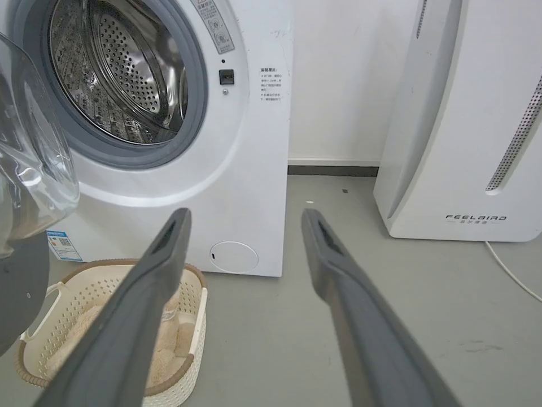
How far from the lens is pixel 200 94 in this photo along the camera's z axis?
0.431 m

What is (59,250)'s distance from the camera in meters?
0.669

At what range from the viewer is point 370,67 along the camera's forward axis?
83.8 centimetres

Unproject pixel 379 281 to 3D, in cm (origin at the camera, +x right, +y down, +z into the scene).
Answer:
(26.2, 19.0, 71.2)

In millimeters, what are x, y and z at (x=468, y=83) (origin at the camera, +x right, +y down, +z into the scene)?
(360, -220, 536)

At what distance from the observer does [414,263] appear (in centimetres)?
76.0

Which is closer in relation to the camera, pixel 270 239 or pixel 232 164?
pixel 232 164

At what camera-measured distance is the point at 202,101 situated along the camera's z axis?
1.434 ft

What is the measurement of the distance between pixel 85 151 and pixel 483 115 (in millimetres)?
777

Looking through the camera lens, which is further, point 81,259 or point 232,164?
point 81,259

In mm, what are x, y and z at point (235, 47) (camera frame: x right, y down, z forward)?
(-50, -222, 388)

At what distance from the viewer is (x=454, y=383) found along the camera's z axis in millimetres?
530

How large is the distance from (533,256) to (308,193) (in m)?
0.620

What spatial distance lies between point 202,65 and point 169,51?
0.408 metres

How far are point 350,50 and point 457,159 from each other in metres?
0.420

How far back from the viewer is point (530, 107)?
0.557 m

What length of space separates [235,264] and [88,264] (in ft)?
1.031

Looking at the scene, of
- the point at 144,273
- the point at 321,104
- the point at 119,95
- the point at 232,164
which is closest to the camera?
the point at 144,273

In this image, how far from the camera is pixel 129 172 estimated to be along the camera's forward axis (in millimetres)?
529

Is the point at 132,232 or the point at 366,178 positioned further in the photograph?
the point at 366,178

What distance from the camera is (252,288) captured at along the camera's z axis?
26.95 inches

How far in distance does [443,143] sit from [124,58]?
788 millimetres

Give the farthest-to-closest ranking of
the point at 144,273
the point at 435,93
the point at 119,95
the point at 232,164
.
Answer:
1. the point at 119,95
2. the point at 435,93
3. the point at 232,164
4. the point at 144,273
